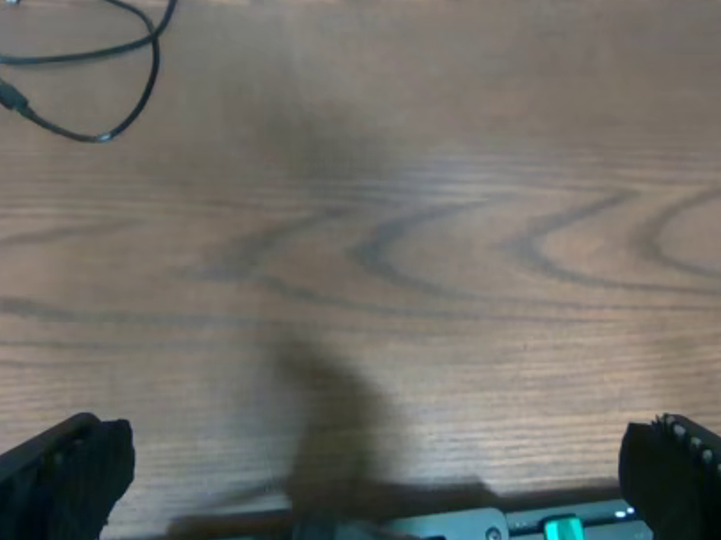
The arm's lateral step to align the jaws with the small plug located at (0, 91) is 28cm left.
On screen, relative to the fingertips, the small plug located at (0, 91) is higher.
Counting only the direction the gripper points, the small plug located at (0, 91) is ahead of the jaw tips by 35cm.
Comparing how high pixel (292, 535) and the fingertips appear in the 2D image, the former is lower.
